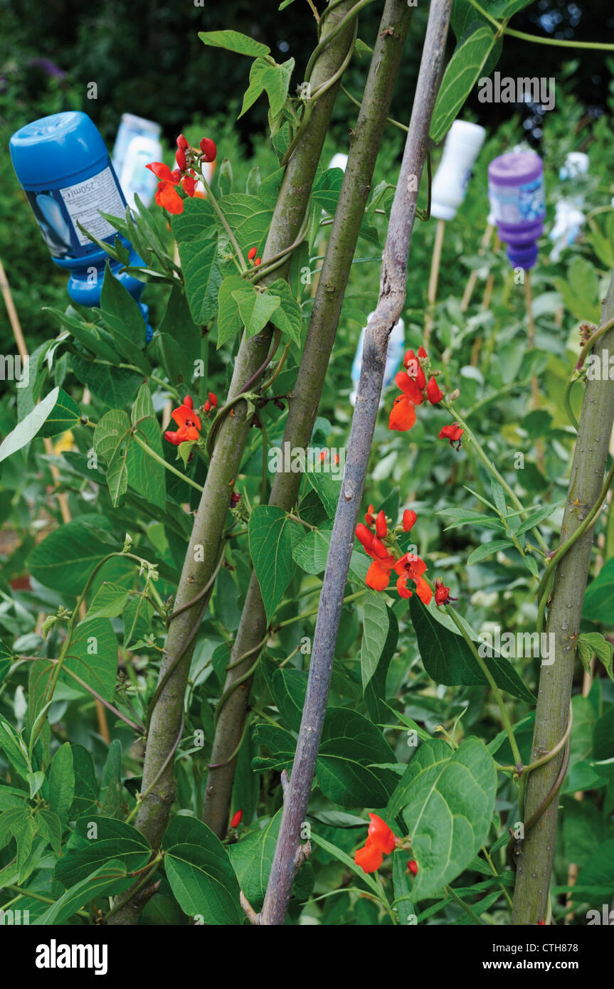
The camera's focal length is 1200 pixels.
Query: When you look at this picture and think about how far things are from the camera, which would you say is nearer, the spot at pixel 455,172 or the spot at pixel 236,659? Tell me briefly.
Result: Looks like the spot at pixel 236,659.
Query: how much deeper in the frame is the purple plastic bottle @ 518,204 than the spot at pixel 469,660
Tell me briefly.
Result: 0.82 metres farther.
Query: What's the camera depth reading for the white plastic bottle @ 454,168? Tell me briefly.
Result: Close to 2.17 metres.
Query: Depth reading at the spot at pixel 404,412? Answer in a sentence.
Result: It's about 1.18 metres away.
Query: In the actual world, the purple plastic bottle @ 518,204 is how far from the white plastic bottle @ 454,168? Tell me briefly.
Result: About 0.17 metres apart.
